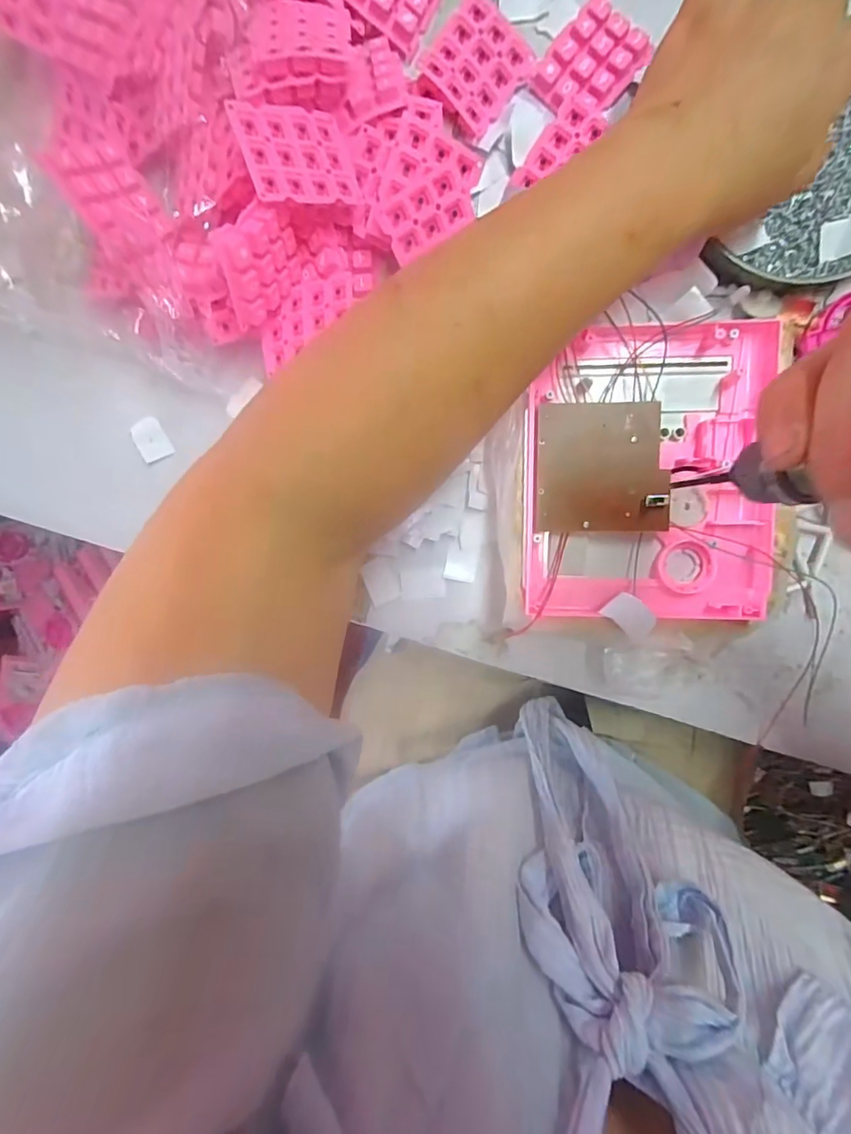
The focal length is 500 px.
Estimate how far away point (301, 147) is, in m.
0.262
